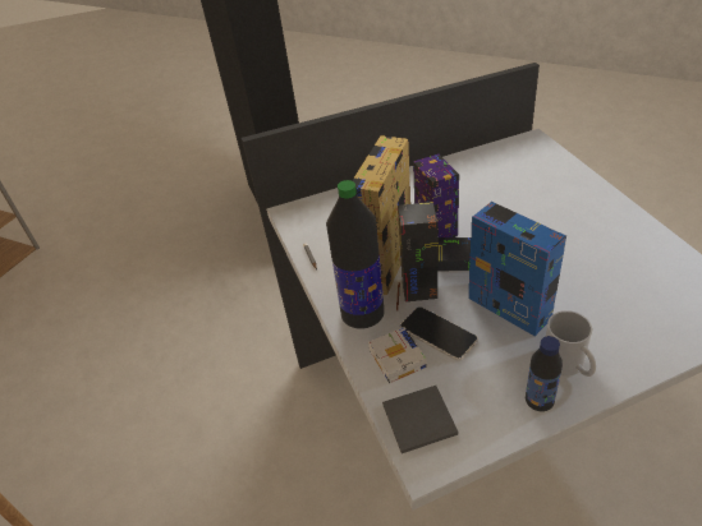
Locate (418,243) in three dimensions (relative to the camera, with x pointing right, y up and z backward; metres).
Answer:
(0.127, 0.037, -1.123)

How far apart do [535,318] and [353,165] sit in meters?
0.689

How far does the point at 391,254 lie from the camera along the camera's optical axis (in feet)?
4.028

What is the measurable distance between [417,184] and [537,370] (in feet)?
1.748

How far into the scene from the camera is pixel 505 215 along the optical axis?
106.8 cm

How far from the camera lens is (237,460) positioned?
1781mm

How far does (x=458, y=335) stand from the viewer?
3.737ft

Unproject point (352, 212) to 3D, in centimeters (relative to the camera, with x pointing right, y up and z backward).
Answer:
(0.3, 8.5, -102.2)

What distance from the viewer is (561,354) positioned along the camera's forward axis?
3.343 feet

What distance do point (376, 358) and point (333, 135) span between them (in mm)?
636

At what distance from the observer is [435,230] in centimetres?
110.4

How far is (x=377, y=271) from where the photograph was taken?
3.665ft

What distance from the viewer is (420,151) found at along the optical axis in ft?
5.350

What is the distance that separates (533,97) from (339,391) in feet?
3.482

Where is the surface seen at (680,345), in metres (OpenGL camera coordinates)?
(0.611, -0.153, -1.073)

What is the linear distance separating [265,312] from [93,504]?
30.99 inches

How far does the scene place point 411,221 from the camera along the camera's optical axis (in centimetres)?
109.9

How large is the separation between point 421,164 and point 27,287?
182.6 cm
